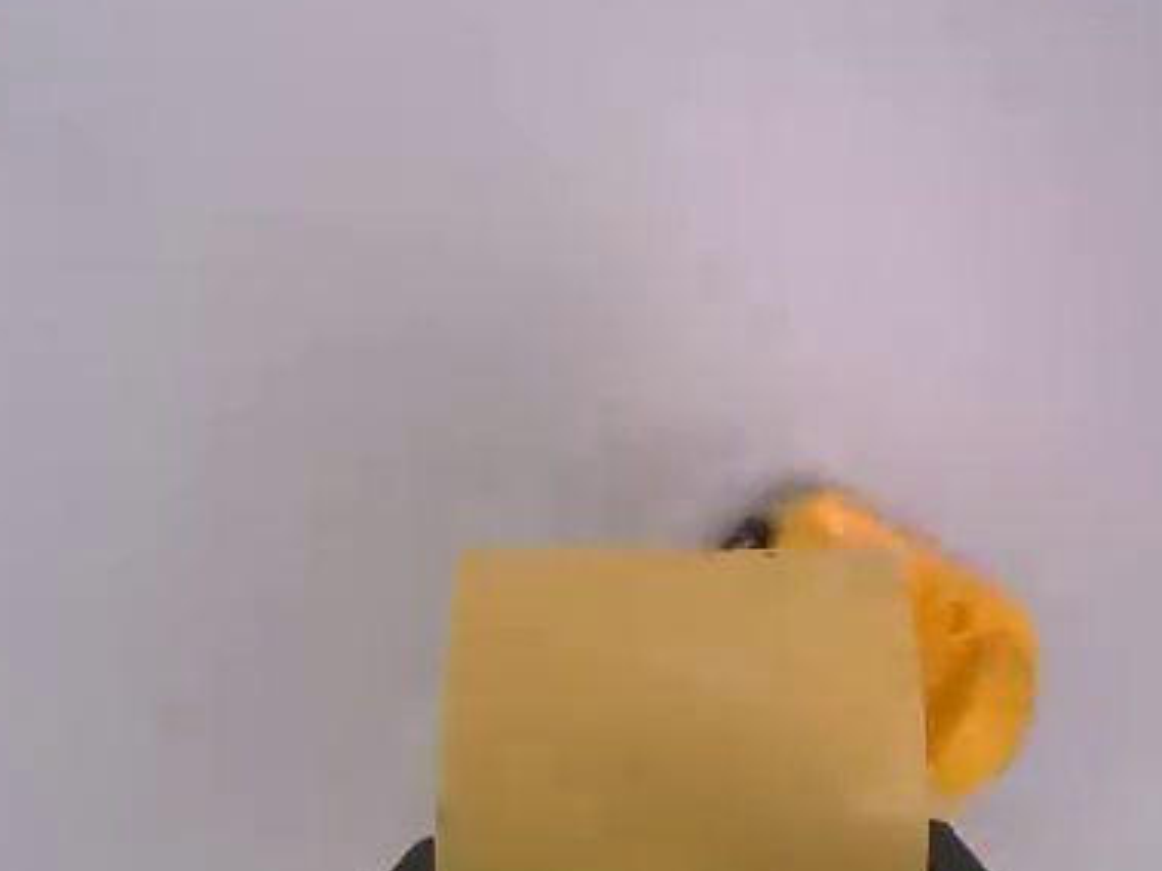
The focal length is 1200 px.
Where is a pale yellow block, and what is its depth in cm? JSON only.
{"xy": [685, 805], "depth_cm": 7.9}
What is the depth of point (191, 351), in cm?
22.4
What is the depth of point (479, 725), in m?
0.08
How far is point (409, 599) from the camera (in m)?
0.23
